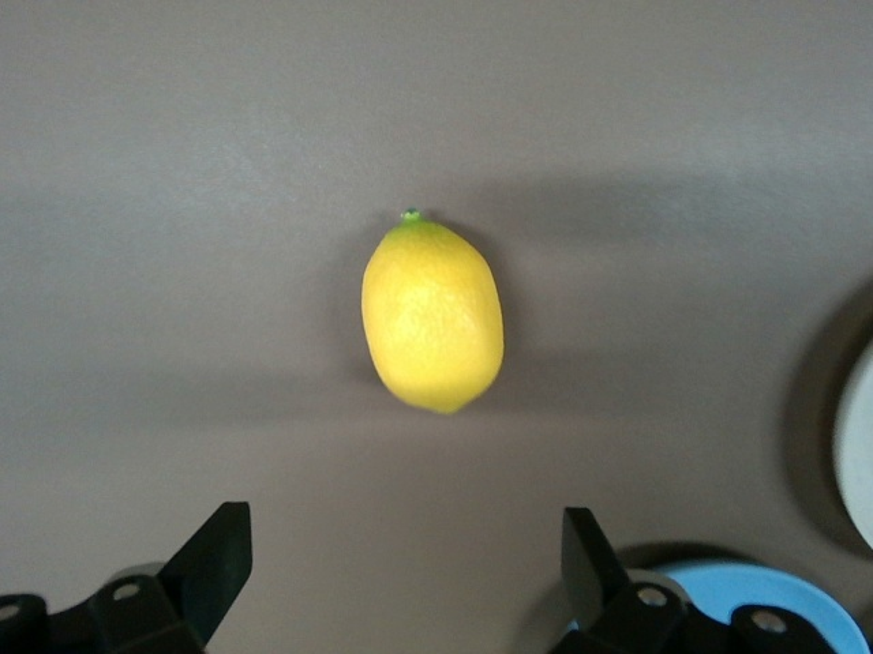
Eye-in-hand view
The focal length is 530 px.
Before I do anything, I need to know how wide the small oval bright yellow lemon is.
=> ~2.3 in
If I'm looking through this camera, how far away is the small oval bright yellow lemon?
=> ~8.4 in
